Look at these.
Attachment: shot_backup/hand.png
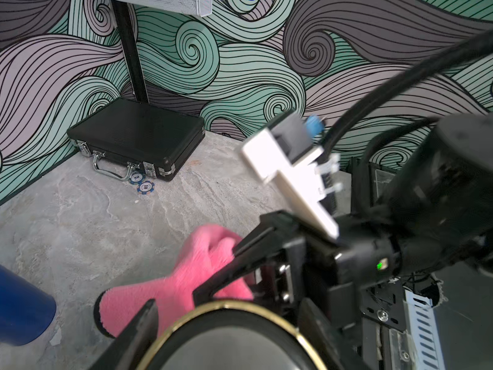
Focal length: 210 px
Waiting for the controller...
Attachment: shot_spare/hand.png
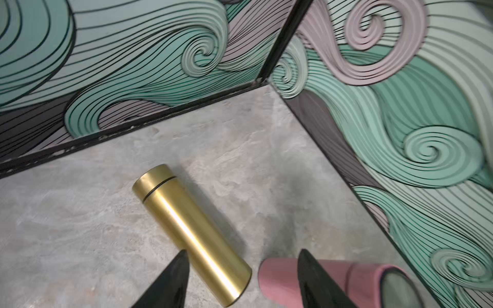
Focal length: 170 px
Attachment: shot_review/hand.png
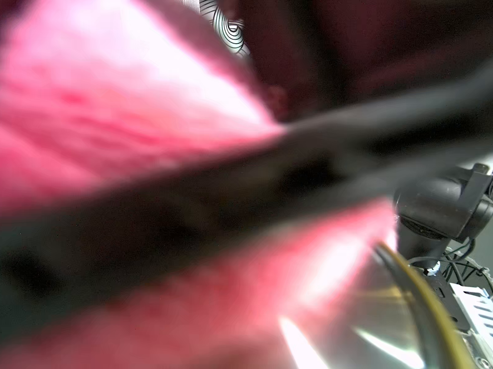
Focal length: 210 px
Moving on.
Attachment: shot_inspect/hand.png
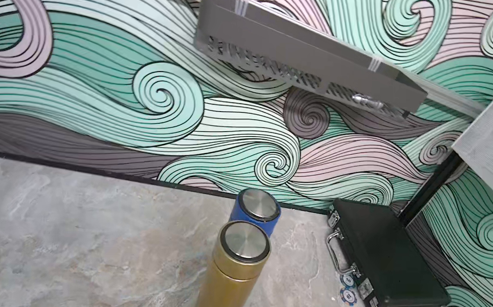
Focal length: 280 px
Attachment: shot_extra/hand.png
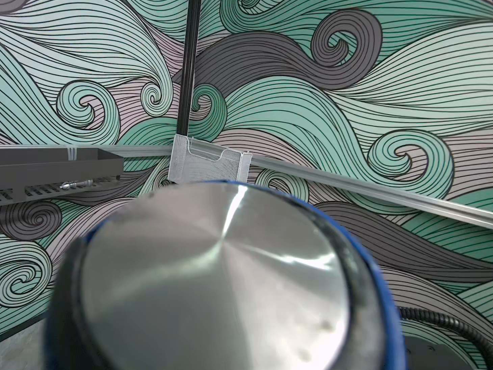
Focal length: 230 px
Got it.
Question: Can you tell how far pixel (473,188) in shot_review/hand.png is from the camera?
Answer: Roughly 216 millimeters

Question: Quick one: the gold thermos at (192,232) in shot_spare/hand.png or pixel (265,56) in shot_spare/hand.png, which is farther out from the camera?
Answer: Pixel (265,56) in shot_spare/hand.png

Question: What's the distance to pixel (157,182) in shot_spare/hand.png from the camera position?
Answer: Roughly 267 millimeters

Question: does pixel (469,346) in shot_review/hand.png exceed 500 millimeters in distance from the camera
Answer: Nope

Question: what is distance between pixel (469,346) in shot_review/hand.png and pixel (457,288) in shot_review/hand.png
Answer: Roughly 82 millimeters

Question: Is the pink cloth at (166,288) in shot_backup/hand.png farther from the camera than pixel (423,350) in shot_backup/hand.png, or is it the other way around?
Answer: Pixel (423,350) in shot_backup/hand.png

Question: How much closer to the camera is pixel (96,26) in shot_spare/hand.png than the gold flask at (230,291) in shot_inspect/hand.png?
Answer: 83 millimeters

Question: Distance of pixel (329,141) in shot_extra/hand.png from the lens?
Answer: Roughly 617 millimeters

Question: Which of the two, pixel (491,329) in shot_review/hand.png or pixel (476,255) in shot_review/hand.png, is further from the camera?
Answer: Pixel (476,255) in shot_review/hand.png

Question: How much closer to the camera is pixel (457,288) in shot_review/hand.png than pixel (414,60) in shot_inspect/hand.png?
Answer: 318 millimeters

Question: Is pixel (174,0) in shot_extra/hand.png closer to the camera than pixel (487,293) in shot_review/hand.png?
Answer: Nope

